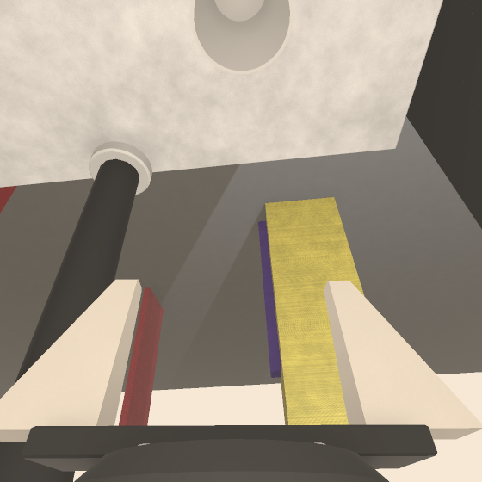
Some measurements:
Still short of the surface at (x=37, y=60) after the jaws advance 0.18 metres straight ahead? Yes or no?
Yes
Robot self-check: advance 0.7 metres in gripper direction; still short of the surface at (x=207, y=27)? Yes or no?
No
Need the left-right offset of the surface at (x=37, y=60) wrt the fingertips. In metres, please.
Left: 0.234 metres
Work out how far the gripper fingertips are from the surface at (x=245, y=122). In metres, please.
0.382 metres
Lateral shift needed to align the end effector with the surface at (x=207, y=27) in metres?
Left: 0.027 metres
